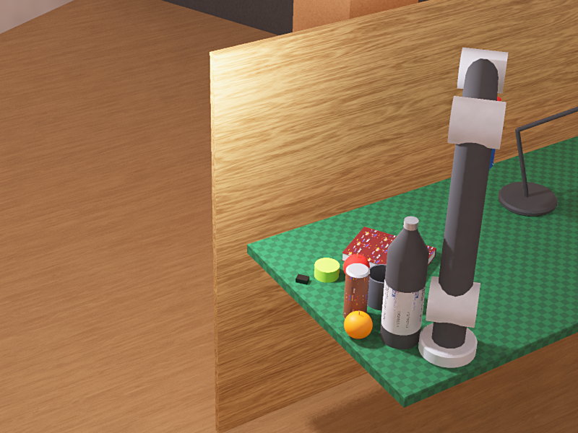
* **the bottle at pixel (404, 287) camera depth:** 7.9 feet
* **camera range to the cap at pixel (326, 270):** 8.9 feet
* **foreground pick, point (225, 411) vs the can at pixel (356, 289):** The can at pixel (356, 289)
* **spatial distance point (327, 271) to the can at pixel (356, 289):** 0.6 feet
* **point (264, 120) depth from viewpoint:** 9.4 feet
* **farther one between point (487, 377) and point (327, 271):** Point (487, 377)
